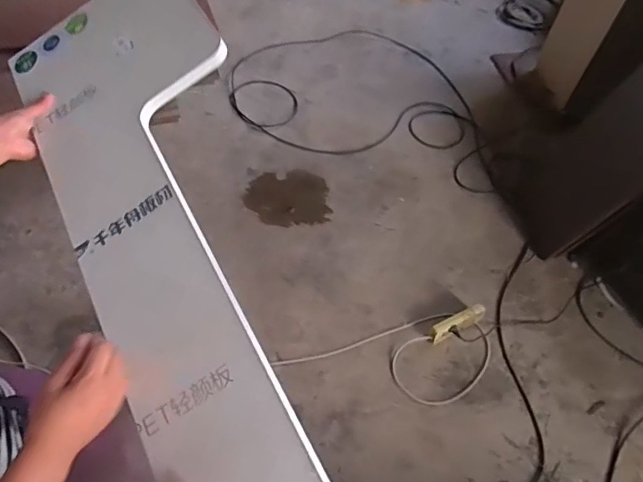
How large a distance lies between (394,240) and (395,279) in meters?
0.198

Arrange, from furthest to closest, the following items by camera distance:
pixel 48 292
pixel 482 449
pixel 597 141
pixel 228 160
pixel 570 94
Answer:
pixel 570 94 → pixel 228 160 → pixel 597 141 → pixel 48 292 → pixel 482 449

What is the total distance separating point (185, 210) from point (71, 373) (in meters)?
0.261

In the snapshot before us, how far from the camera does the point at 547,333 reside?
1807 millimetres

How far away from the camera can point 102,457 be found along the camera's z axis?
4.350 ft

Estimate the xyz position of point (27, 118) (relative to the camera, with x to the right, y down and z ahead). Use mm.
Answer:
(-500, -210, 819)

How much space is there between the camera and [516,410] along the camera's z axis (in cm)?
162.8

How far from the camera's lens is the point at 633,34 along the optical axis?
7.220 ft

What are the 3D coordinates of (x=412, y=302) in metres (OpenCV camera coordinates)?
(0.334, 0.226, 1.821)

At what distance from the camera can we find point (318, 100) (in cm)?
258.4

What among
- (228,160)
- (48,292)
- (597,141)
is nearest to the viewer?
(48,292)

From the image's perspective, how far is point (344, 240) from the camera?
200.6 cm

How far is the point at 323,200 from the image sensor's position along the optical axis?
6.995 feet

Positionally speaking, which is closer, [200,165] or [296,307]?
[296,307]

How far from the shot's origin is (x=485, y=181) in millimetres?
2275

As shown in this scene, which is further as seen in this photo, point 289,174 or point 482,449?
point 289,174

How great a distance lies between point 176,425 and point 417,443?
3.638 ft

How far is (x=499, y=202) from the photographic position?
220.3 centimetres

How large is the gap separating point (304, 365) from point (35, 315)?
922 mm

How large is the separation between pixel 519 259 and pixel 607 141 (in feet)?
1.784

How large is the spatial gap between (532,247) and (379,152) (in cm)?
81.6

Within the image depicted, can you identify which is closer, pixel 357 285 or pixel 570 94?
pixel 357 285

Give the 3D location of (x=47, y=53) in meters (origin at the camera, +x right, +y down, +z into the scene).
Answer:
(-0.516, -0.354, 0.909)
